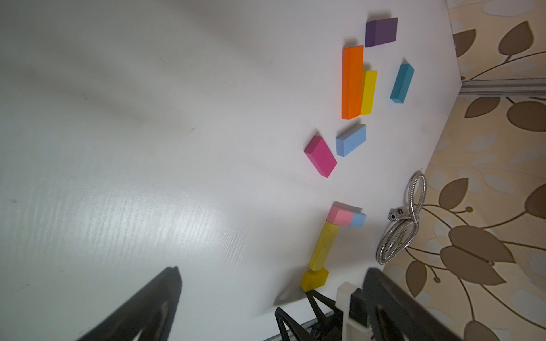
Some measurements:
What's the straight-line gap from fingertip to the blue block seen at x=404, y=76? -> Approximately 406 millimetres.
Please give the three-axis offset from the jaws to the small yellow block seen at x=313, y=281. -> 78 millimetres right / 250 millimetres down / 170 millimetres forward.
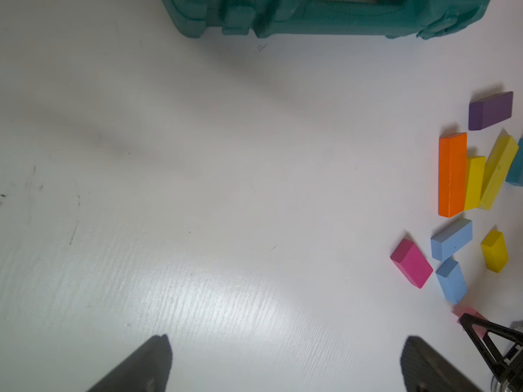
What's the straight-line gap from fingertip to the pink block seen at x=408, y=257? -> Approximately 225 millimetres.
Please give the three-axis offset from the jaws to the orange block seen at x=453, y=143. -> 184 millimetres right / 32 millimetres up / 205 millimetres forward.
